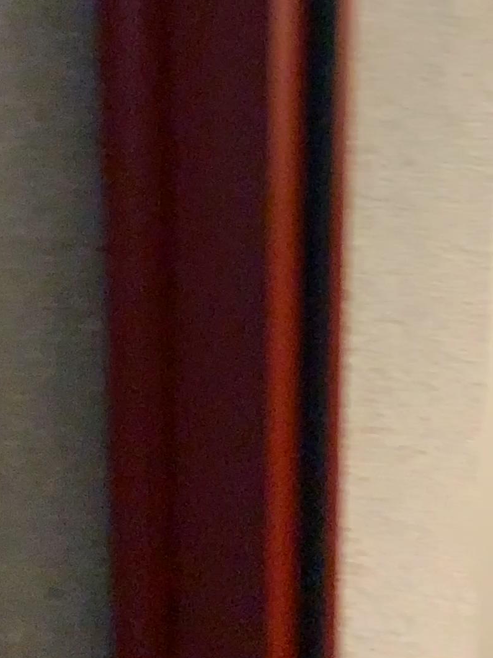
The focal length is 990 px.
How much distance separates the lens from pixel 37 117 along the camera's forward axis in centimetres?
44

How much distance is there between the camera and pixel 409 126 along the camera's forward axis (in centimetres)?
66

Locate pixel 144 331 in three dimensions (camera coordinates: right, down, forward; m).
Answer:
(-0.05, 0.00, 0.52)

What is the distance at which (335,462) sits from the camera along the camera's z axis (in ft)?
1.78

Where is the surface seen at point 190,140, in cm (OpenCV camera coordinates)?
(-3, -9, 48)

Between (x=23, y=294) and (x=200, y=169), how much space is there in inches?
4.2

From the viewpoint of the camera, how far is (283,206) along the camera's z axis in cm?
50

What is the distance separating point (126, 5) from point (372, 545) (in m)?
0.44

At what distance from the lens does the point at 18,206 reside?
0.45 meters

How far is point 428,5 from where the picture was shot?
65 cm

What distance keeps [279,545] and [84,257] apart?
19 centimetres

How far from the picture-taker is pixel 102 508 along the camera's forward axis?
0.55 metres

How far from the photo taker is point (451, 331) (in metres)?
0.75

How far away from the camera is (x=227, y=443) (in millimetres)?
535

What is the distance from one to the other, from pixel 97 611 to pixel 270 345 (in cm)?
18

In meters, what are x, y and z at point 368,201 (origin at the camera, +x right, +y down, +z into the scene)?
(0.07, -0.08, 0.61)
